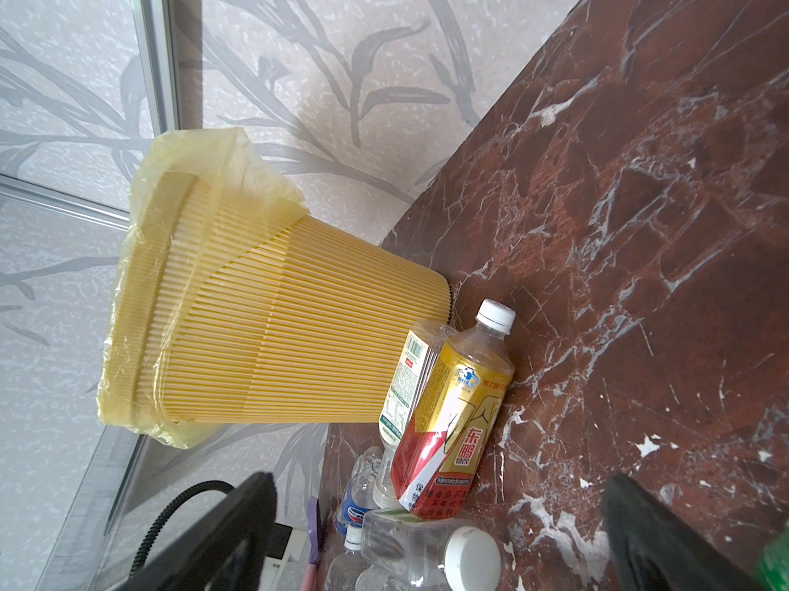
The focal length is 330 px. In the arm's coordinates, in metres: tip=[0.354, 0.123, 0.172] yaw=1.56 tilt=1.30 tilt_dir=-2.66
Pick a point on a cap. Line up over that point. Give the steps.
Cap: at (470, 561)
Going straight down, the gripper lands at: (705, 497)
Offset right in the picture ≈ -0.144 m
Offset up in the picture ≈ -0.033 m
Picture right, in the arm's axes = (cos(yaw), sin(yaw)) = (cos(1.56), sin(1.56)) = (0.011, 1.000)
Picture up, in the arm's axes = (-sin(yaw), cos(yaw)) = (-1.000, 0.011)
Move = offset right · picture right + offset up · picture up = -0.144 · (0.011, 1.000) + (-0.033) · (-1.000, 0.011) = (0.031, -0.144) m
Goal = tip + move = (0.354, 0.123) + (0.031, -0.144) = (0.385, -0.021) m
Length of the move = √(0.031² + (-0.144)²) = 0.147 m
Lined up to begin with (within 0.02 m)? 0.147 ≥ 0.02, so no
